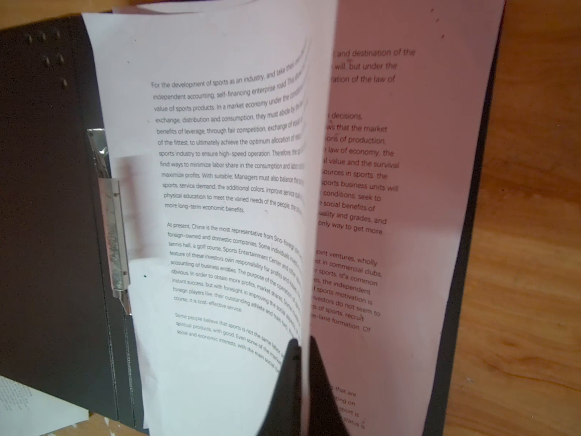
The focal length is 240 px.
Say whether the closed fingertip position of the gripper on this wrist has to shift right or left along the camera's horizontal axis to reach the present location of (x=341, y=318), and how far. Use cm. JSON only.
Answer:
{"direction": "right", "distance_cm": 2.7}

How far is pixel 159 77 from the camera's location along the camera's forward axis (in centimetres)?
15.7

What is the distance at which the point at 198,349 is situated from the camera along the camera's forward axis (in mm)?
188

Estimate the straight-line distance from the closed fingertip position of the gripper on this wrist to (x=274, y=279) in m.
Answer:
0.065

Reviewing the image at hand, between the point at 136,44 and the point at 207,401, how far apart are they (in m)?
0.241

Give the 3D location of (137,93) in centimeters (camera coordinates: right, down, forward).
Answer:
(-10.0, -7.7, 16.4)

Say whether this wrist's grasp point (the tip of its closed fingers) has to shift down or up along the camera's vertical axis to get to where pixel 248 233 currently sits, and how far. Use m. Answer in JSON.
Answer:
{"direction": "up", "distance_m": 0.039}

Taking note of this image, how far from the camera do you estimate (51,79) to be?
187 mm

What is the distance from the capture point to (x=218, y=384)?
0.188 m

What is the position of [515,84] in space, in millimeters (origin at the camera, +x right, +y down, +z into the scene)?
(100, -55, 102)

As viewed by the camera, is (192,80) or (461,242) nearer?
(461,242)

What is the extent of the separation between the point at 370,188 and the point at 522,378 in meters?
0.121

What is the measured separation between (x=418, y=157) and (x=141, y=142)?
0.173 meters

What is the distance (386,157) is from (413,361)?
109mm

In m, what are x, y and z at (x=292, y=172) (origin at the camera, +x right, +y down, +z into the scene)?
(0.002, -0.025, 0.142)

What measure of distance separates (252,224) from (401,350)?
0.367ft

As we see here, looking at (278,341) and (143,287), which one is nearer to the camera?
(278,341)

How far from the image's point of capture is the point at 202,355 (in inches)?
7.40

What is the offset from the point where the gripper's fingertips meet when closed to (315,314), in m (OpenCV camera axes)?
(0.012, 0.008, 0.057)

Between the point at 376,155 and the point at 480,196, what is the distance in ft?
0.174

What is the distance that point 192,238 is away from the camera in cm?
17.1

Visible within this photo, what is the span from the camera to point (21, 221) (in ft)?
0.748

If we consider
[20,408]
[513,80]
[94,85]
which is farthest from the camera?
[20,408]

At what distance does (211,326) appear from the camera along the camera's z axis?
0.591ft

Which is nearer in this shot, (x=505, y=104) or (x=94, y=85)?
(x=505, y=104)

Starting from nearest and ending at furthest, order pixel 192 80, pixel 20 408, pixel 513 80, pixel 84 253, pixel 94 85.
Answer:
pixel 513 80 < pixel 192 80 < pixel 94 85 < pixel 84 253 < pixel 20 408

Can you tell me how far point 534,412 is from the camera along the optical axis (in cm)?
12.5
